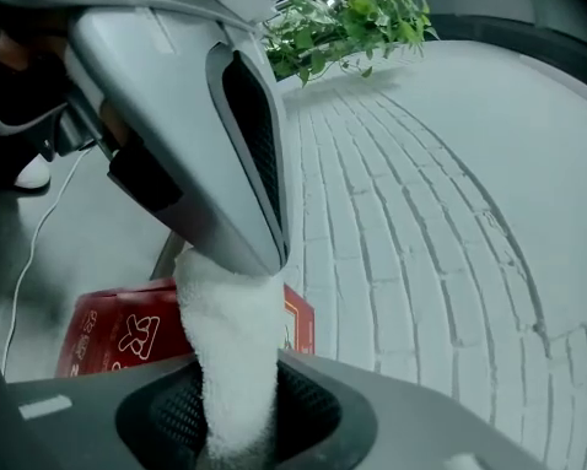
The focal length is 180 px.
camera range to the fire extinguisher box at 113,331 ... 15 centimeters
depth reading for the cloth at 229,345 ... 6 centimeters
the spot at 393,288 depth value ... 31 centimeters
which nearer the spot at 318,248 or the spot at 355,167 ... the spot at 318,248
